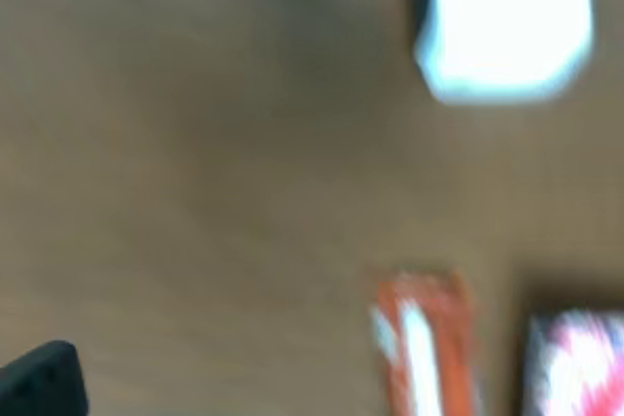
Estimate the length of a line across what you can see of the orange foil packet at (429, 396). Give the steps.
Real size ≈ 4.5 cm
Opposite edges: (392, 400), (477, 391)
Apparent size = √((477 - 392)² + (400 - 391)²) = 85 px
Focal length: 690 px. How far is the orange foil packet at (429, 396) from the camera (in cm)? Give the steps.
Depth = focal length × real size / apparent size = 690 × 4.5 / 85 = 36.5 cm
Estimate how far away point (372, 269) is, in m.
0.36
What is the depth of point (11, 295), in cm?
31.1
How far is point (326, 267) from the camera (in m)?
0.35
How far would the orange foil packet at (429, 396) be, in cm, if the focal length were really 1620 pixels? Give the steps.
Depth = focal length × real size / apparent size = 1620 × 4.5 / 85 = 85.8 cm
